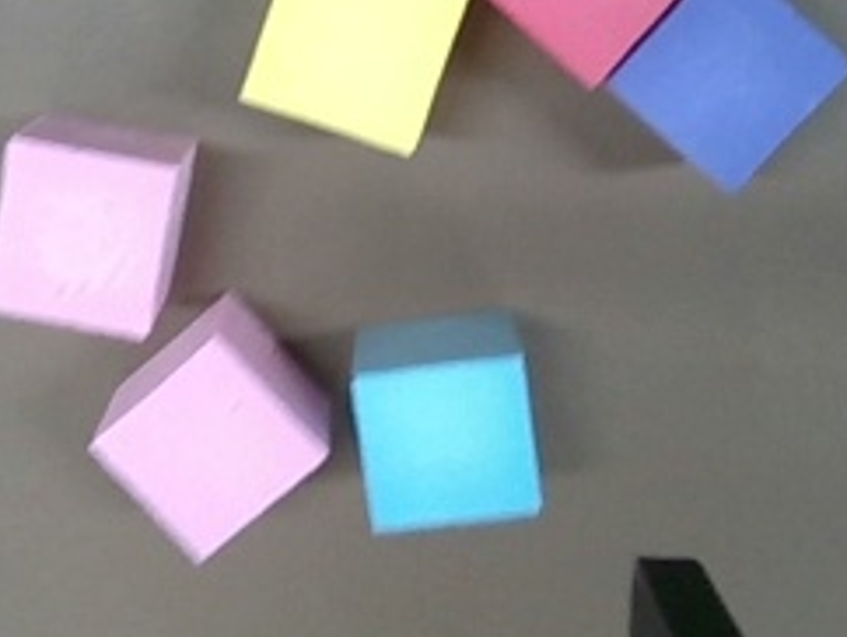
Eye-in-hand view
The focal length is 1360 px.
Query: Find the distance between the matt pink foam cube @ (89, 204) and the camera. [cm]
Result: roughly 47.5 cm
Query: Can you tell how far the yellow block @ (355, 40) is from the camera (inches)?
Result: roughly 18.2 in
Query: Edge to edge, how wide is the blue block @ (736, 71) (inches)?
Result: roughly 2.4 in
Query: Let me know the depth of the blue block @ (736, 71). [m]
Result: roughly 0.462 m
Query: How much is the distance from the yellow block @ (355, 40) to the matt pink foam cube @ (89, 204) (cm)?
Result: roughly 10.9 cm
